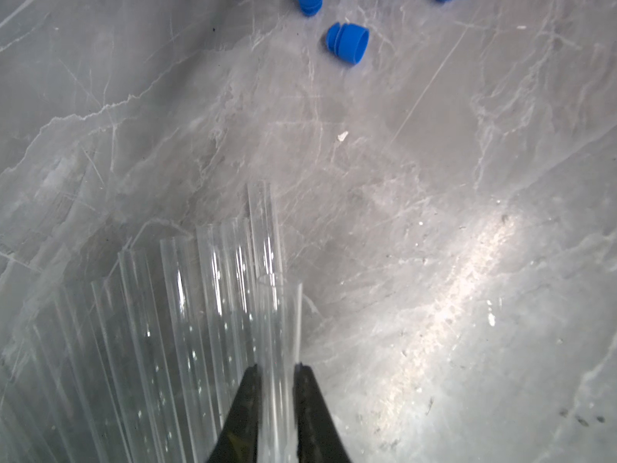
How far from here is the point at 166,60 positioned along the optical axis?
0.16 metres

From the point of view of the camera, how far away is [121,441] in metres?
0.15

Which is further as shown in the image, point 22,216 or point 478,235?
point 22,216

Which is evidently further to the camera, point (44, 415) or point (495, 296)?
point (44, 415)

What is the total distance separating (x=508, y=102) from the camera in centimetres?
14.0

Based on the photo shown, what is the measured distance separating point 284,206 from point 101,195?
0.12 meters

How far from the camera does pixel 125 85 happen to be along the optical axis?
164mm

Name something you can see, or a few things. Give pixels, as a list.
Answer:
- tube (277, 320)

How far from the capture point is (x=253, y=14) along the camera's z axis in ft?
0.52

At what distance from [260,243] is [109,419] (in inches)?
5.66

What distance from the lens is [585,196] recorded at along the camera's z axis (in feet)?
0.44

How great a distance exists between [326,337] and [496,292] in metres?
0.09

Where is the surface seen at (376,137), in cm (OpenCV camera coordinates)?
(3.7, -4.8, 14.6)

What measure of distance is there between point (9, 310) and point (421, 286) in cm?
27.2

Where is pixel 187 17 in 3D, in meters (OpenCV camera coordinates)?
(-0.078, -0.130, 0.161)

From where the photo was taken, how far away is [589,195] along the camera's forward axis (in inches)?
5.30

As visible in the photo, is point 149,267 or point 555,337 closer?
point 555,337

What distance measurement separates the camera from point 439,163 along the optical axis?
142 mm
